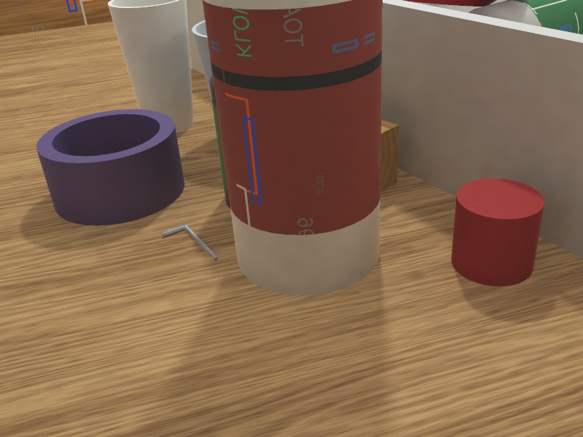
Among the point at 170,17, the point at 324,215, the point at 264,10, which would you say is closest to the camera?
the point at 264,10

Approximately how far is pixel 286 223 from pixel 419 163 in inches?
6.52

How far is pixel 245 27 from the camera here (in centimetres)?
27.1

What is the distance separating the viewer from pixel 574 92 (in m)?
0.323

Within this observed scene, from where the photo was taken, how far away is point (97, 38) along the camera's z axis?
89.4 centimetres

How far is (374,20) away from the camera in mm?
285

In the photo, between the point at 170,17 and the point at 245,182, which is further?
the point at 170,17

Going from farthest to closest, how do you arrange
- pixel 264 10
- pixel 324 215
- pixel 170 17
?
pixel 170 17
pixel 324 215
pixel 264 10

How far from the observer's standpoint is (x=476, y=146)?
394 millimetres

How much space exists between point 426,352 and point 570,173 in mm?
136

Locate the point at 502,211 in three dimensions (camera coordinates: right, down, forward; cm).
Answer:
(11.1, -0.4, 32.1)

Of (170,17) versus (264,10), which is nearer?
(264,10)

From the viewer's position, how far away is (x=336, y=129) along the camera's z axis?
11.58 inches

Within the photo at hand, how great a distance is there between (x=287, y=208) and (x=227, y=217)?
0.381 ft

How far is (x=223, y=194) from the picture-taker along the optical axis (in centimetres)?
45.0

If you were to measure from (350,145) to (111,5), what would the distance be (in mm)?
305

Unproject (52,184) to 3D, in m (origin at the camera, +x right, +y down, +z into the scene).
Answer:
(-0.165, -0.023, 0.422)

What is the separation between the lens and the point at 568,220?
354 millimetres

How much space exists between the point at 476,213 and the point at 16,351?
25.1cm

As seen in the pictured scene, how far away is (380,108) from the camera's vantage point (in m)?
0.318

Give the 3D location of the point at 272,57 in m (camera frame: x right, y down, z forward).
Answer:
(-0.008, -0.072, 0.274)

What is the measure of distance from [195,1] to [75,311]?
43.1 cm

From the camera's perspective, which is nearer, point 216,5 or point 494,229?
point 216,5
